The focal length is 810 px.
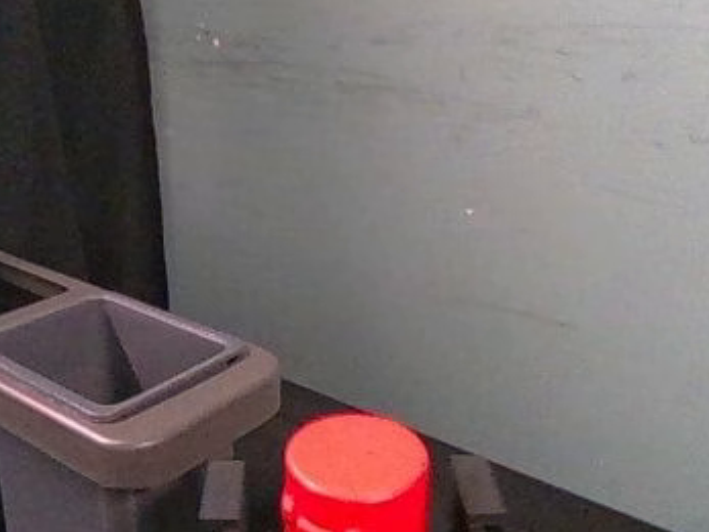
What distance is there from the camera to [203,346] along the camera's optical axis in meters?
0.232

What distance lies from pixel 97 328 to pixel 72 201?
29.41 inches

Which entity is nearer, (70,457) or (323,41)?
(70,457)

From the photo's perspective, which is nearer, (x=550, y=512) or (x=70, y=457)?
(x=70, y=457)

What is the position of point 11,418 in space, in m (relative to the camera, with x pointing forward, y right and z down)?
(0.205, -0.088, 0.039)

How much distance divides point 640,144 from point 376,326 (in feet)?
1.102

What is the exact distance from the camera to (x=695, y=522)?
2.422 feet

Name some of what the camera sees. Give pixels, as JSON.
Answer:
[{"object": "red-capped bottle", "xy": [356, 506]}]

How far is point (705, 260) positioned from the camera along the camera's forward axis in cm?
66.1

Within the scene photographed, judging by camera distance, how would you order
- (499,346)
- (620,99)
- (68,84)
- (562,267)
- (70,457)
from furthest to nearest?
(68,84), (499,346), (562,267), (620,99), (70,457)

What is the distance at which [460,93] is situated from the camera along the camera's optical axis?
73.2cm

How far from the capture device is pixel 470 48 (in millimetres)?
712

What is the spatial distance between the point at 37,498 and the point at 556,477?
656 millimetres

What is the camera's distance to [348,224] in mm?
848

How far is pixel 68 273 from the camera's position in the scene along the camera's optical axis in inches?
38.46

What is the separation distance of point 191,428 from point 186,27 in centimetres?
77.9

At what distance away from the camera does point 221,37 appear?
0.870 meters

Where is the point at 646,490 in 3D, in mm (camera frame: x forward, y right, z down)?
(754, 258, 197)
